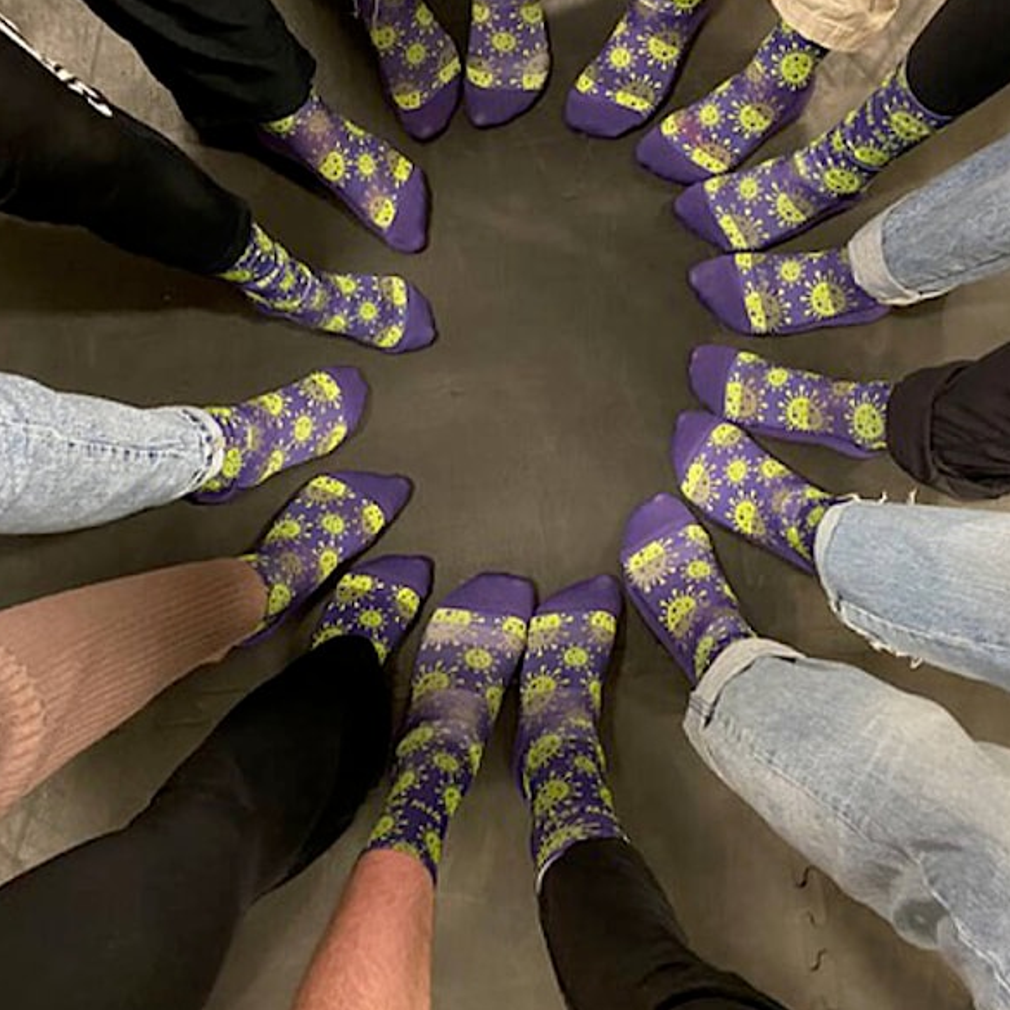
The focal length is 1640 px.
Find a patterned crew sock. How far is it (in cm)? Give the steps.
Pixel: (453, 712)
Endpoints: (404, 850), (501, 574)
Span in the image = √((501 - 404)² + (850 - 574)²) = 293 px
True span ≈ 27.0 cm
Distance = focal length × true span / span in the image = 1640 × 27.0 / 293 = 151.1 cm
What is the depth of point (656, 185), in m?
1.587
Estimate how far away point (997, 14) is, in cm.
121.8
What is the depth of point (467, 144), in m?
1.597
